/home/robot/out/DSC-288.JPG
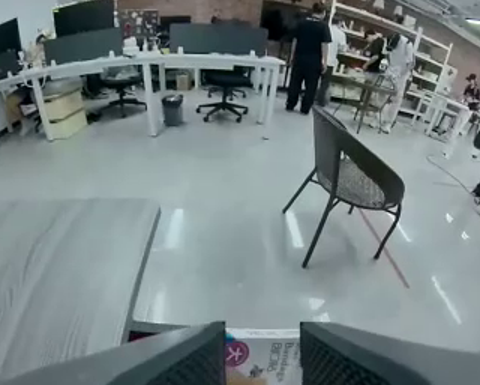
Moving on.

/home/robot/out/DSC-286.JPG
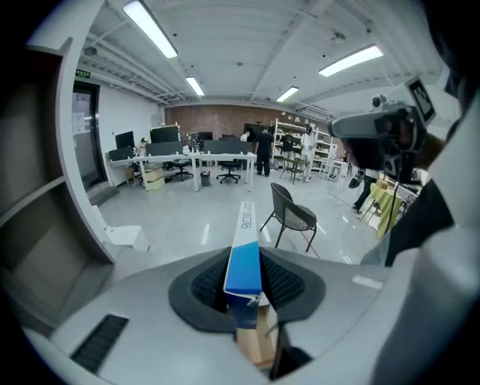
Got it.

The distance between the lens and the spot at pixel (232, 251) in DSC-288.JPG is 3.7 ft.
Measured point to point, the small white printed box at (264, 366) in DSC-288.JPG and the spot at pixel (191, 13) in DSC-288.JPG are 17.0 ft apart.
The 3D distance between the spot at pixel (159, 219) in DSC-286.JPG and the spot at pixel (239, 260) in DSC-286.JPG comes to 6.1 ft.
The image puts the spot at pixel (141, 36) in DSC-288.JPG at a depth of 6.1 ft.
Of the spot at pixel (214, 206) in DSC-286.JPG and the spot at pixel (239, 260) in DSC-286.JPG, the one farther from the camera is the spot at pixel (214, 206) in DSC-286.JPG.
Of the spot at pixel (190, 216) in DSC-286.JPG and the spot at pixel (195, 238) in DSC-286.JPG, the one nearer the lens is the spot at pixel (195, 238) in DSC-286.JPG.
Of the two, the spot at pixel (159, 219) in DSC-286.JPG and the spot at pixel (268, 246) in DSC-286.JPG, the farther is the spot at pixel (159, 219) in DSC-286.JPG.
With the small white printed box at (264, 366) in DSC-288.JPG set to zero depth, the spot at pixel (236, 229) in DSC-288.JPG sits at 3.4 ft.
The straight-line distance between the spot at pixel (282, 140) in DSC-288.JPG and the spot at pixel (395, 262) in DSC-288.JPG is 5.3 ft.
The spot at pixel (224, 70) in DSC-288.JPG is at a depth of 8.5 ft.
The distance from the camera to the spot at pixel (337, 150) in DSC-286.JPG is 15.1 ft.
